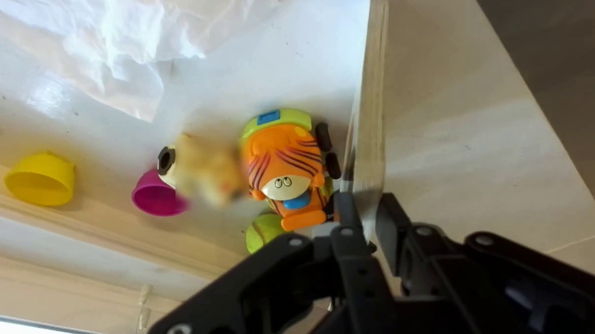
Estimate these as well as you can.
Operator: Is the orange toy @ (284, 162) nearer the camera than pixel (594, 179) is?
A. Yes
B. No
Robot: A
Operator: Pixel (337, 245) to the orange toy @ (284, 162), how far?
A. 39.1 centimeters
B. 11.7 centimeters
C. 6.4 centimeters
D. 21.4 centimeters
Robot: D
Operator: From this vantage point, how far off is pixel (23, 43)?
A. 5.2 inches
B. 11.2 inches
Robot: B
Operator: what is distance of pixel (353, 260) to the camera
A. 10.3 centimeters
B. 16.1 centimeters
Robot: A
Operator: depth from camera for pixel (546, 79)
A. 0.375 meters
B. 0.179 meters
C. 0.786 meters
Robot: C
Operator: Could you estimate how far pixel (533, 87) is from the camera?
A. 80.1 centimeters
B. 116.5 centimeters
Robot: A
